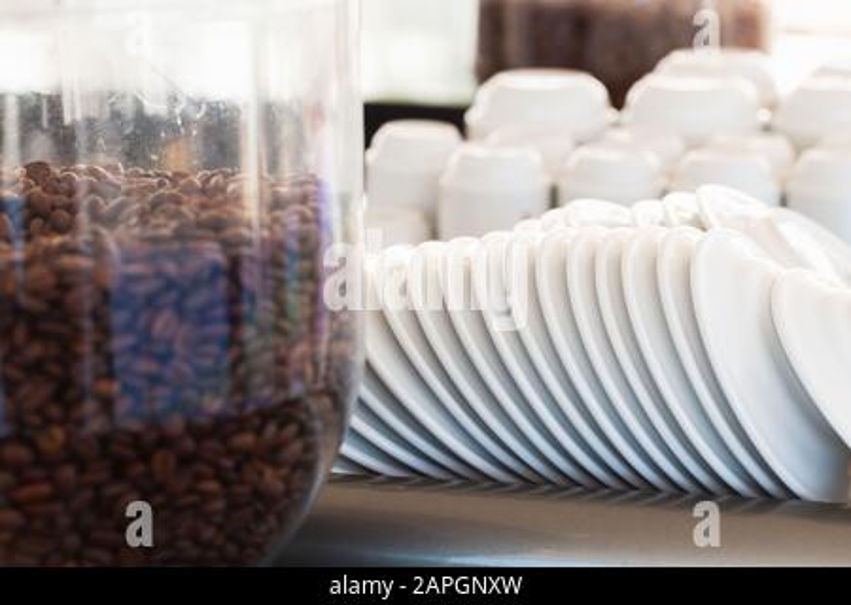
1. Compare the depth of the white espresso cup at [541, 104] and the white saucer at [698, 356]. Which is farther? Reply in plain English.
The white espresso cup is deeper.
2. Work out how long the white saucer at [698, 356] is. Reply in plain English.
About 0.12 m.
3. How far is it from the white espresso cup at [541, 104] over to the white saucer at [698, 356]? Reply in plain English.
0.66 m or so.
